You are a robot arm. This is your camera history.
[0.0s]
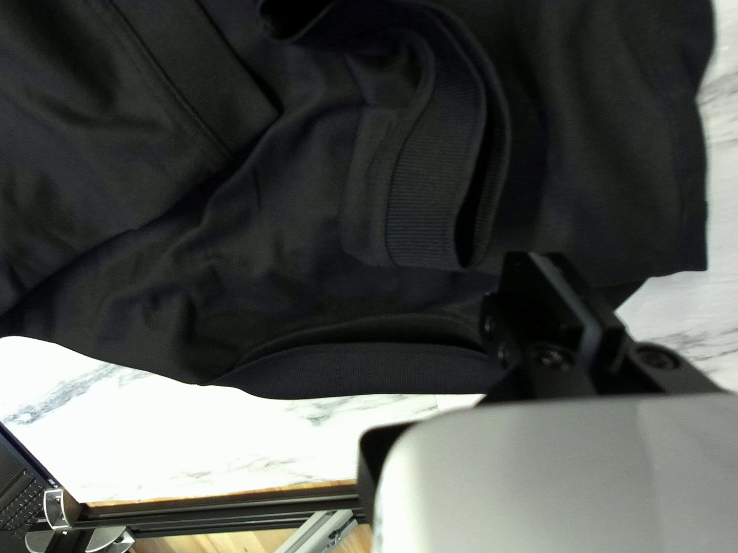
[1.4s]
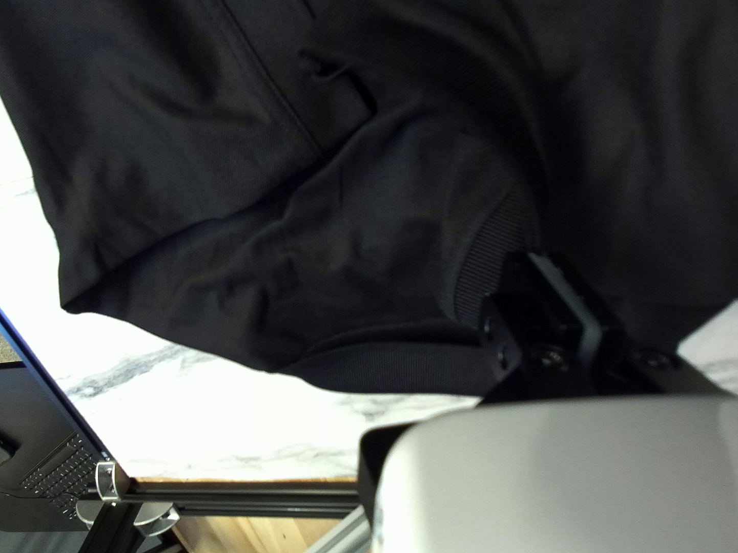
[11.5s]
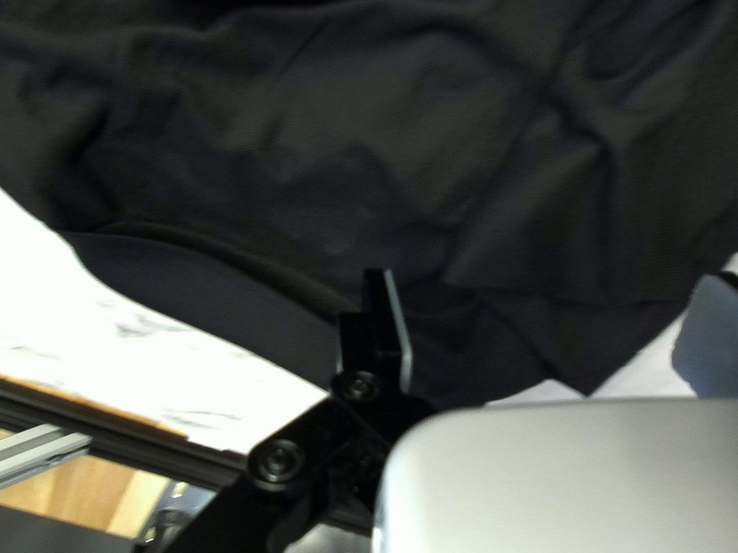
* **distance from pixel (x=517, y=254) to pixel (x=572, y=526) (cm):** 15
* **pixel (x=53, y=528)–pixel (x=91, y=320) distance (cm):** 26
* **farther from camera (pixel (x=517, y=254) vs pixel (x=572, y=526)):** pixel (x=517, y=254)
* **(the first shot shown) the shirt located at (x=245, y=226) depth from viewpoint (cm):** 26
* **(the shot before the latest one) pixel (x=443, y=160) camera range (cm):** 24
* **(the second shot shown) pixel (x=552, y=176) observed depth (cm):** 23
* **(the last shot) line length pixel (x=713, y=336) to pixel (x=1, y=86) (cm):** 22
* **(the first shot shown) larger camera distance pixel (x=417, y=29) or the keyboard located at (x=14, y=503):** keyboard located at (x=14, y=503)
